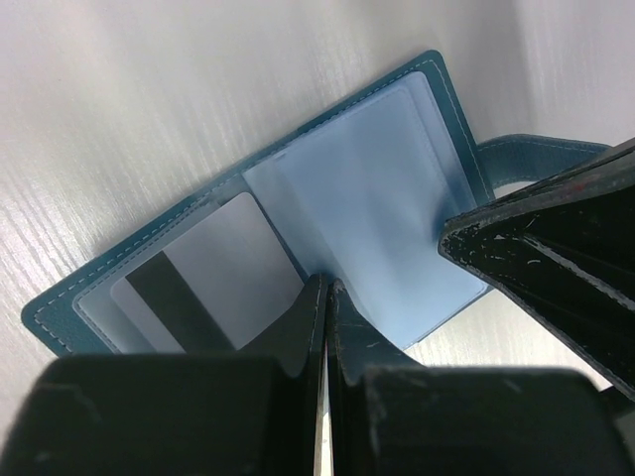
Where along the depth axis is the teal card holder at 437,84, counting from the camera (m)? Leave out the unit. 0.140
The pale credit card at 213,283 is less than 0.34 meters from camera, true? Yep.
